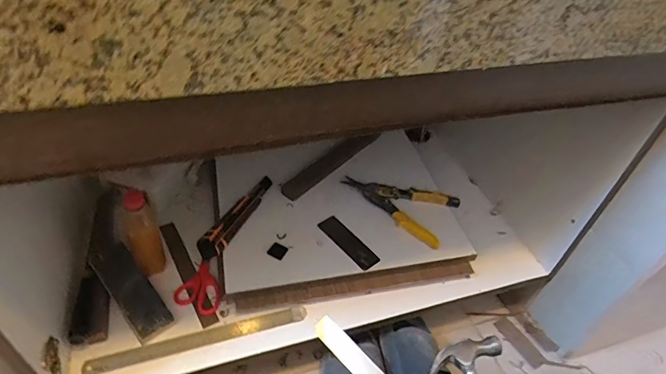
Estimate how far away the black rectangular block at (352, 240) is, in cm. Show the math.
Opposite edges: (324, 219), (373, 266)
True span ≈ 12.6 cm
Span in the image = √((373 - 324)² + (266 - 219)²) = 68 px
Focal length ≈ 430 px
Distance = focal length × true span / span in the image = 430 × 12.6 / 68 = 79.7 cm
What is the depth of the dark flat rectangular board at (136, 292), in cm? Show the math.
Opposite edges: (105, 249), (160, 333)
True span ≈ 16.3 cm
Span in the image = √((160 - 105)² + (333 - 249)²) = 100 px
Distance = focal length × true span / span in the image = 430 × 16.3 / 100 = 70.1 cm
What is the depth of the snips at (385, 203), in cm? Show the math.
Opposite edges: (340, 181), (459, 204)
True span ≈ 25.0 cm
Span in the image = √((459 - 340)² + (204 - 181)²) = 121 px
Distance = focal length × true span / span in the image = 430 × 25.0 / 121 = 88.8 cm
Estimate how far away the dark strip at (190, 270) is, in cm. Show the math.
Opposite edges: (164, 224), (211, 325)
True span ≈ 20.3 cm
Span in the image = √((211 - 164)² + (325 - 224)²) = 111 px
Distance = focal length × true span / span in the image = 430 × 20.3 / 111 = 78.6 cm
